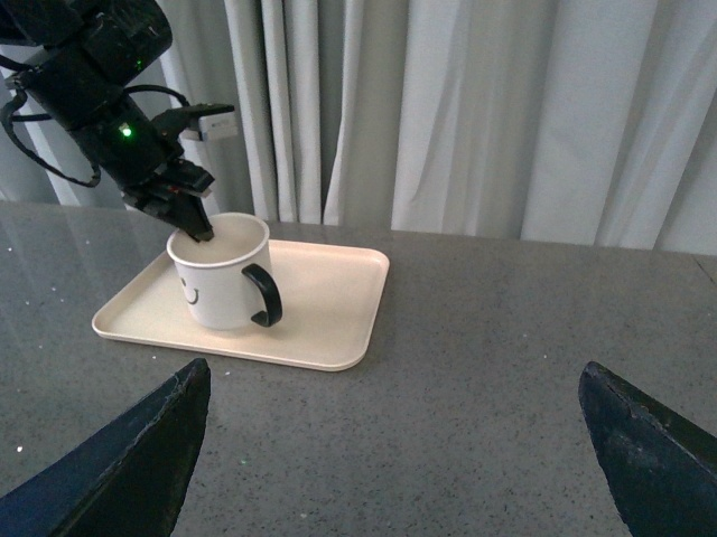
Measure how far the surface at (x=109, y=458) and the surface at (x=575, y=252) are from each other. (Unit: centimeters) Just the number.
65.6
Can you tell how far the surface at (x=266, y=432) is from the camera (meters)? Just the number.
0.371
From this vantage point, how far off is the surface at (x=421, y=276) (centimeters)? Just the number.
57.4
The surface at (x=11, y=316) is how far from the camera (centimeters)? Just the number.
51.2
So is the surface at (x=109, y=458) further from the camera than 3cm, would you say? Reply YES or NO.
YES
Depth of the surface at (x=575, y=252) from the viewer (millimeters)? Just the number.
624
